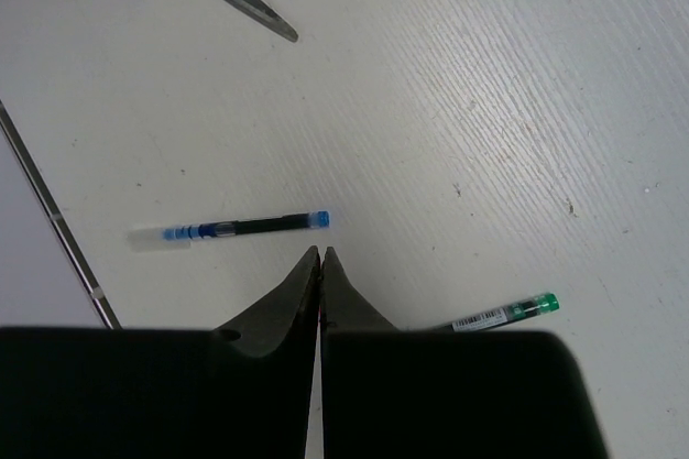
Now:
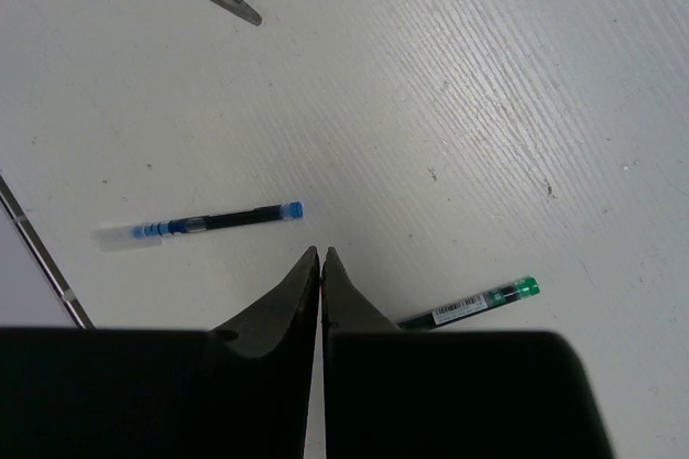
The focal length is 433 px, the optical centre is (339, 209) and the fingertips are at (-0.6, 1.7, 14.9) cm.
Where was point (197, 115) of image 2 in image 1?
[231, 124]
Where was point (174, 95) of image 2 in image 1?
[210, 104]
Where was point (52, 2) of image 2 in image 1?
[100, 14]
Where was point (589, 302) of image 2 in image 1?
[608, 320]
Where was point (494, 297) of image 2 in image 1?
[514, 311]
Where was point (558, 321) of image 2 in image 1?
[576, 338]
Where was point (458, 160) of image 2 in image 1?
[482, 176]
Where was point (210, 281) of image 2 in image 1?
[236, 284]
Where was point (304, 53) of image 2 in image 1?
[337, 69]
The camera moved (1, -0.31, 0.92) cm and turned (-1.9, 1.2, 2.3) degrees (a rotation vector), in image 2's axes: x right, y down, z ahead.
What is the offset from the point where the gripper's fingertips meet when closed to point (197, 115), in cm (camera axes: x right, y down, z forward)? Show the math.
In image 1: (231, 124)
Lens distortion: small
Corrected for the turn = (231, 124) rotated by (1.9, -1.2, -2.3) degrees = (217, 113)
Parallax in x = 217 − 197 = 20 px
Pixels from centre = 217 − 339 = -122 px
Depth = (focal length × move right − pixels from centre × move ahead) ÷ parallax = (433 × 1 − (-122) × 0.92) ÷ 20 = (433 − (-112.24)) ÷ 20 = 545.24 ÷ 20 = 27.3 cm
Right of the camera = (x − centre x) × depth ÷ focal length = (197 − 339) × 27.3 ÷ 433 = -9.0 cm
Down from the camera = (y − centre y) × depth ÷ focal length = (115 − 209) × 27.3 ÷ 433 = -5.9 cm
From the fingertips = (right, down, depth) − fingertips = (-9.0, -5.9, 27.3) − (-0.6, 1.7, 14.9) = (-8.4, -7.6, 12.4) cm
Between the fingers? no
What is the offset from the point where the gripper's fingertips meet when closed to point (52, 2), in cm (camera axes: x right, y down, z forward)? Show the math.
In image 1: (100, 14)
Lens distortion: small
Corrected for the turn = (100, 14) rotated by (1.9, -1.2, -2.3) degrees = (76, 4)
Parallax in x = 76 − 52 = 24 px
Pixels from centre = 76 − 339 = -263 px
Depth = (focal length × move right − pixels from centre × move ahead) ÷ parallax = (433 × 1 − (-263) × 0.92) ÷ 24 = (433 − (-241.96)) ÷ 24 = 674.96 ÷ 24 = 28.1 cm
Right of the camera ≈ -18.9 cm
Down from the camera ≈ -13.6 cm
From the fingertips = (right, down, depth) − fingertips = (-18.9, -13.6, 28.1) − (-0.6, 1.7, 14.9) = (-18.3, -15.3, 13.2) cm
Between the fingers? no
